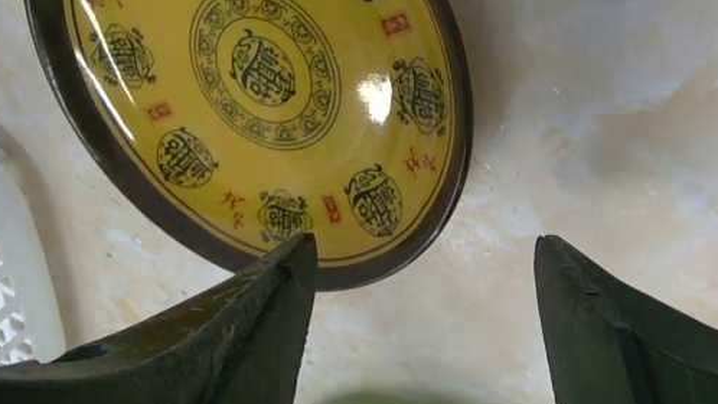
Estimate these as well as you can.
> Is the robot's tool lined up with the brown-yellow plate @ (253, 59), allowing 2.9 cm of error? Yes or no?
no
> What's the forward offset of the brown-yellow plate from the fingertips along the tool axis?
5.9 cm
